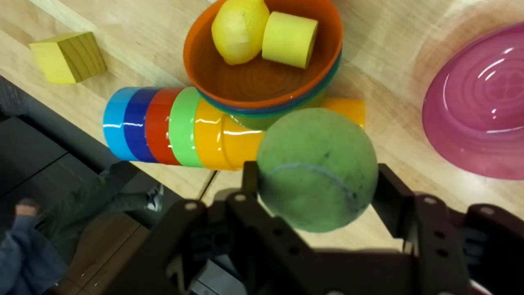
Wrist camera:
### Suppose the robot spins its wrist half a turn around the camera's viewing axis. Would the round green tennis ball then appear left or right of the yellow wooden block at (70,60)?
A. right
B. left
B.

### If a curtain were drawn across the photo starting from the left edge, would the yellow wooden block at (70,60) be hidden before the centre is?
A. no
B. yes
B.

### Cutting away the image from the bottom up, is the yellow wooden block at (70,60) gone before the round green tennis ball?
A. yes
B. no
B.

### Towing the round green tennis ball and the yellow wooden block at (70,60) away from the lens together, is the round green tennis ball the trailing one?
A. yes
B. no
A.

